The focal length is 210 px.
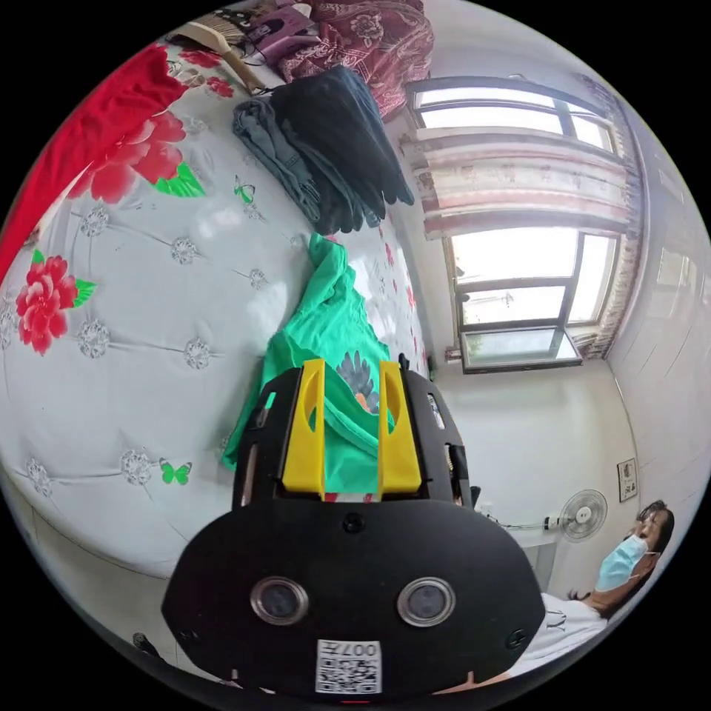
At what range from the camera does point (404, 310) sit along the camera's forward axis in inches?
51.34

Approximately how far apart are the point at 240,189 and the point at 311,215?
0.623 feet

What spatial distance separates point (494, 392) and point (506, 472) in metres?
0.964

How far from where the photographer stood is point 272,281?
0.993ft

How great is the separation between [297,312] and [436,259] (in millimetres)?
1751

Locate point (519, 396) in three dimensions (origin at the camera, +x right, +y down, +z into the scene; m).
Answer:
(1.949, 0.417, 2.049)

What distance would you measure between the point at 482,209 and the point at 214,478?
198.4cm

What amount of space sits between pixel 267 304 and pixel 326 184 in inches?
11.81

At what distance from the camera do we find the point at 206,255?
7.64 inches

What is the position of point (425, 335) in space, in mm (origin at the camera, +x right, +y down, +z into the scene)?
(773, -307, 2301)

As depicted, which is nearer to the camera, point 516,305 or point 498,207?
point 498,207

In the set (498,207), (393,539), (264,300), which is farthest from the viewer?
(498,207)

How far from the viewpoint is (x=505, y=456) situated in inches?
69.32

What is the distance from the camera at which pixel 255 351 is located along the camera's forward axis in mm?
269

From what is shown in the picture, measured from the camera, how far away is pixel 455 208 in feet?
4.087

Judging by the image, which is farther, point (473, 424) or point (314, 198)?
point (473, 424)

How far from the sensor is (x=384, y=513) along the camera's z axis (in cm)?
4.8

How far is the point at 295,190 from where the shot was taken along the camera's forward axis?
0.335m

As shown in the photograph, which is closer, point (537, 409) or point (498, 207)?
point (498, 207)

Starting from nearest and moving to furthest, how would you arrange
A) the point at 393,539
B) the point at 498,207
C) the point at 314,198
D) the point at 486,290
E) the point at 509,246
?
the point at 393,539
the point at 314,198
the point at 498,207
the point at 509,246
the point at 486,290

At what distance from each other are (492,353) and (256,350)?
8.920ft

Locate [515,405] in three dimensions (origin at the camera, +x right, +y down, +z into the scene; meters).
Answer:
(1.858, 0.514, 2.021)

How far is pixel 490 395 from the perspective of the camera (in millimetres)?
2235
